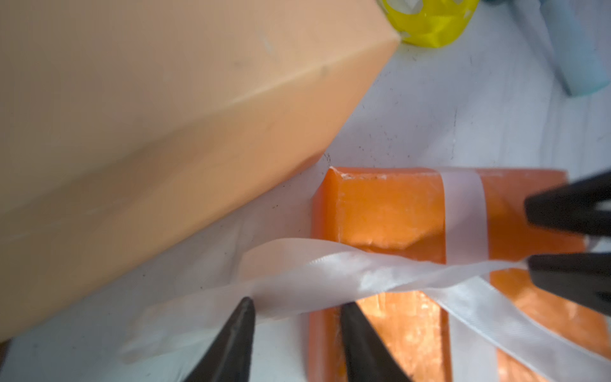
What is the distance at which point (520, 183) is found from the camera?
109mm

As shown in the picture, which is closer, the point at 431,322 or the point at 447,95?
the point at 431,322

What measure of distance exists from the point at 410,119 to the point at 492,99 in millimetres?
99

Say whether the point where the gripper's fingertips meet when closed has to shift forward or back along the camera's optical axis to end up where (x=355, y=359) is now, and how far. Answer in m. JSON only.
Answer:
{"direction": "back", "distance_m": 0.019}

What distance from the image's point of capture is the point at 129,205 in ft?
0.224

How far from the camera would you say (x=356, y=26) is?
0.207ft

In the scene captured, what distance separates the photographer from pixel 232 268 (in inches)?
6.53

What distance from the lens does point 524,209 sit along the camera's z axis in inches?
3.86

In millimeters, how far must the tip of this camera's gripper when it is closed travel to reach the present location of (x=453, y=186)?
94

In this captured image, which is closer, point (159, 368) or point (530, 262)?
point (530, 262)

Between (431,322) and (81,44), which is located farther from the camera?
(431,322)

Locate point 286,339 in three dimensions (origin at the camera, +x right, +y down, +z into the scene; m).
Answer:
(-0.010, 0.106, 0.160)

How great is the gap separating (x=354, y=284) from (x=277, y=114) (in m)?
0.067

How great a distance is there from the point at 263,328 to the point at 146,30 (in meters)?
0.173

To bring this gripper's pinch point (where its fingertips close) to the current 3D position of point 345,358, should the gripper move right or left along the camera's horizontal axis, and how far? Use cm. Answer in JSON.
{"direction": "right", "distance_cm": 1.8}

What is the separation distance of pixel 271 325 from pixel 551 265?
0.517ft

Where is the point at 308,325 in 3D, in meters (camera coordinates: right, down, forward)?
(0.006, 0.098, 0.163)

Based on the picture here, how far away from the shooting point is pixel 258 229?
17.4 centimetres

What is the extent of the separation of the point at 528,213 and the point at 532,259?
0.98 inches

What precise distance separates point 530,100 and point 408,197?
0.250m

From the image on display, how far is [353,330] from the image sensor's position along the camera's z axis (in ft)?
0.253

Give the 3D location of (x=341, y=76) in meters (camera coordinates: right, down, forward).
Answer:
(0.013, -0.033, 0.068)

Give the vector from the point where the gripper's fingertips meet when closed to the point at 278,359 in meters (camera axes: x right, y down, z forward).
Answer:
(-0.016, 0.067, 0.062)

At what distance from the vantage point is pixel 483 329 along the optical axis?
3.57 inches

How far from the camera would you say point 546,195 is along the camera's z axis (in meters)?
0.090

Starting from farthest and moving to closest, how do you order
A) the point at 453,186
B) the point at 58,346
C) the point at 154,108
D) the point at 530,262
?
the point at 58,346
the point at 453,186
the point at 530,262
the point at 154,108

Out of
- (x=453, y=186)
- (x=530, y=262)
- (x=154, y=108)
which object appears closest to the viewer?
(x=154, y=108)
